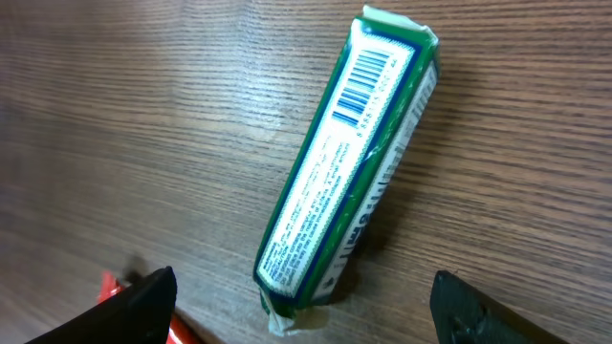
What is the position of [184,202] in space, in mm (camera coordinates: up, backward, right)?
(-16, -160, -62)

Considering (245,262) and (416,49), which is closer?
(416,49)

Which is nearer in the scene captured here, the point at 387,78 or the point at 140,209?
the point at 387,78

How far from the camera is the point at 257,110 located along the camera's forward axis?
0.143 meters

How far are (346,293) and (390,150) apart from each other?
0.217 ft

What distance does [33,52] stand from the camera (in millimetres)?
212

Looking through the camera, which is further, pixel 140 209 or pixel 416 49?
pixel 140 209

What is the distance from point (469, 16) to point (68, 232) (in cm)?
24.8

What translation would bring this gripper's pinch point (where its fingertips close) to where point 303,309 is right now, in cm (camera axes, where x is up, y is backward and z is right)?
(-1.1, -0.8, 0.0)

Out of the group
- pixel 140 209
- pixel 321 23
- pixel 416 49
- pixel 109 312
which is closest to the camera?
pixel 109 312

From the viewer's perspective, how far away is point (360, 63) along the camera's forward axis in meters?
0.091

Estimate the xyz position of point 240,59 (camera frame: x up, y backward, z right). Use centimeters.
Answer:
(5.3, -14.6, -3.0)

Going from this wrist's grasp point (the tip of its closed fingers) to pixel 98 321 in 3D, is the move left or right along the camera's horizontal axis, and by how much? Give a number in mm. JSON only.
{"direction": "left", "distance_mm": 41}

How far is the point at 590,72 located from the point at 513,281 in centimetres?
7.1

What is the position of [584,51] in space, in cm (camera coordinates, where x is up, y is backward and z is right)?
(3.8, -9.7, 8.9)

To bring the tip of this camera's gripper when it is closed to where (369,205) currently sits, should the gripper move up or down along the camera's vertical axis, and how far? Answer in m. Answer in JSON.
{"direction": "up", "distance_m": 0.024}

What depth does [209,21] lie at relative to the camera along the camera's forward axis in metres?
0.153

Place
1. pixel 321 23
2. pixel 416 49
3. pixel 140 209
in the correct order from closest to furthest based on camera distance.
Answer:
pixel 416 49 < pixel 321 23 < pixel 140 209

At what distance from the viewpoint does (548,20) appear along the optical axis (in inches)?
3.95

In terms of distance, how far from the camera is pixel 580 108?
0.097 metres

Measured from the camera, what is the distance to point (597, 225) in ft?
0.315

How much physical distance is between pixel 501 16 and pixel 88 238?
0.238 meters

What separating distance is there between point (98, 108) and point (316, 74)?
14.2cm

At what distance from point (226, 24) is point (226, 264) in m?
0.116

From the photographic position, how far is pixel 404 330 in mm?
118

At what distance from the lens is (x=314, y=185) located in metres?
0.097

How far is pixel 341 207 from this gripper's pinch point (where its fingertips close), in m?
0.026
